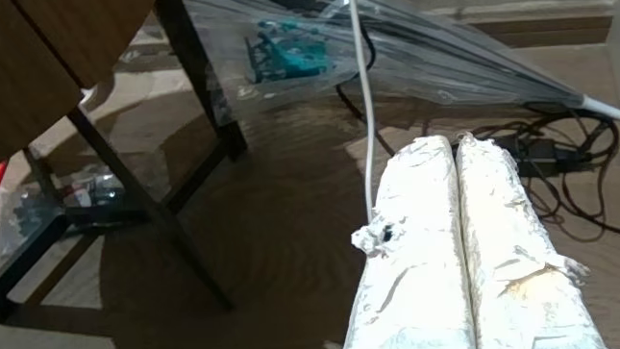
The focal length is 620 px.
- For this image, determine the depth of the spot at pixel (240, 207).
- It's roughly 86.5 cm from the lens.
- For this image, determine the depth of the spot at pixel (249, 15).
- It's roughly 80.7 cm from the lens.
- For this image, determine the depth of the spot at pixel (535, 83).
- It's roughly 76.6 cm from the lens.
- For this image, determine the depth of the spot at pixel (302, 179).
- It's roughly 87.6 cm from the lens.
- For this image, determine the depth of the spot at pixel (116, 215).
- It's roughly 86.4 cm from the lens.
